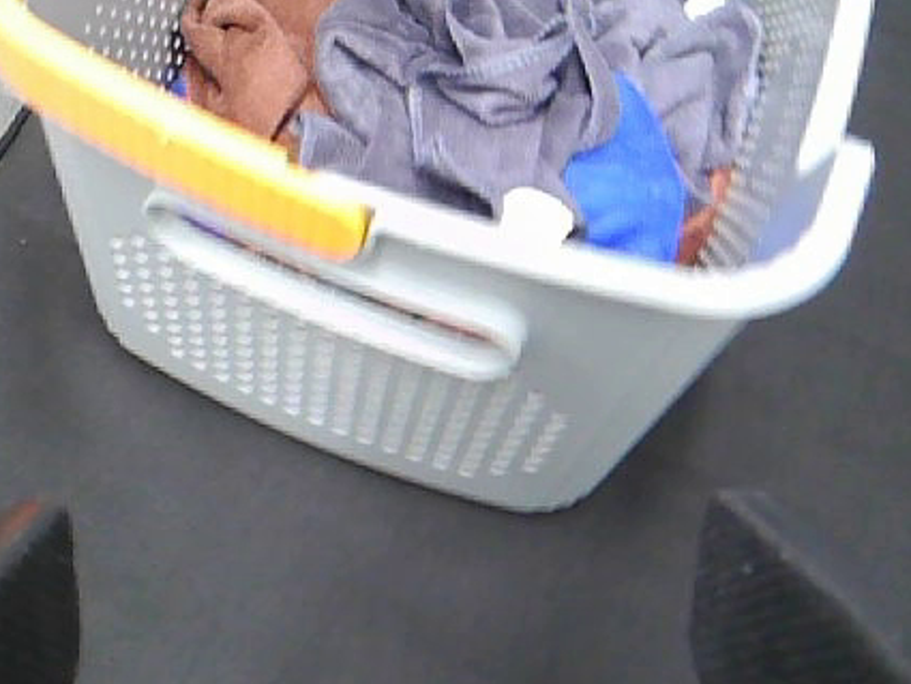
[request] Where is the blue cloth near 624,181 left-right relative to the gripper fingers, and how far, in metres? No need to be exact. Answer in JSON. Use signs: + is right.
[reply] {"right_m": 0.11}
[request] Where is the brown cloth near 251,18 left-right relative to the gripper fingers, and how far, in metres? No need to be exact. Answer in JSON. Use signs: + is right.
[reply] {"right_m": -0.05}
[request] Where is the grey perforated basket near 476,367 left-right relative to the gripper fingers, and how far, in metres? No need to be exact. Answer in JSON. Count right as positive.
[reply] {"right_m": 0.03}
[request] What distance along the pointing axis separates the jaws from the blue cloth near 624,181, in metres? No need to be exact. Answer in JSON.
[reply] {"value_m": 0.33}
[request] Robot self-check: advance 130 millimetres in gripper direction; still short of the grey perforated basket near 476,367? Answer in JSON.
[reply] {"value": true}
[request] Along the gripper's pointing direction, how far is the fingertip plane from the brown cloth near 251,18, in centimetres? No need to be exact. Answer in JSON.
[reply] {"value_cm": 36}
